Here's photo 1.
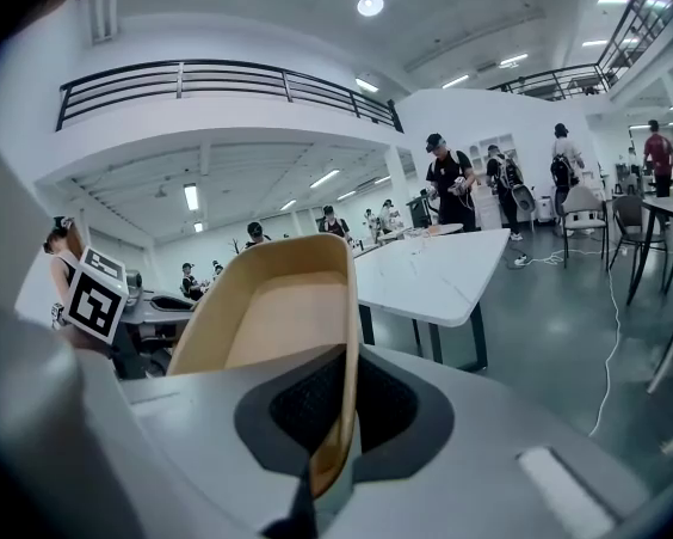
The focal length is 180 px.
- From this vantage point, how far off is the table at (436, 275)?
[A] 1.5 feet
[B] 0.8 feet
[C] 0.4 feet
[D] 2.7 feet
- [A] 1.5 feet
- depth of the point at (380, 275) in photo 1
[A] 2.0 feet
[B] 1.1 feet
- [A] 2.0 feet
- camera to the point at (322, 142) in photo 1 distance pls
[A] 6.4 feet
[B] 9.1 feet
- [B] 9.1 feet
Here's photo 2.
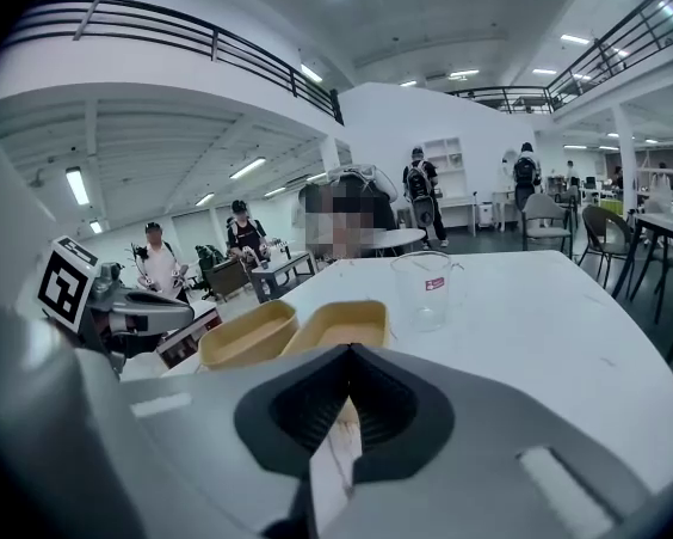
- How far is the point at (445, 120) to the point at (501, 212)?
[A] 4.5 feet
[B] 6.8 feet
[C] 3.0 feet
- [B] 6.8 feet
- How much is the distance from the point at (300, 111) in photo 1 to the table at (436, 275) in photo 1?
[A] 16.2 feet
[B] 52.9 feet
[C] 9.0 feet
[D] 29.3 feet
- [C] 9.0 feet
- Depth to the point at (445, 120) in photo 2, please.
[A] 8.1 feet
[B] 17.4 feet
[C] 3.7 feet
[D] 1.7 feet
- [A] 8.1 feet
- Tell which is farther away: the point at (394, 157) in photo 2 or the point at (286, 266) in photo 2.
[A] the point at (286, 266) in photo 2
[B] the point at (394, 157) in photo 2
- [B] the point at (394, 157) in photo 2
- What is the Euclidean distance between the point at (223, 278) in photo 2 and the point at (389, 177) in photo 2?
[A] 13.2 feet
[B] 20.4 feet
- [A] 13.2 feet
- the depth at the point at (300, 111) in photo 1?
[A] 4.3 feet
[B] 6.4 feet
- [B] 6.4 feet
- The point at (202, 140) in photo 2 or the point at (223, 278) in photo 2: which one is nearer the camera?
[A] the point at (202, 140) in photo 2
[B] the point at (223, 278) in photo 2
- [A] the point at (202, 140) in photo 2
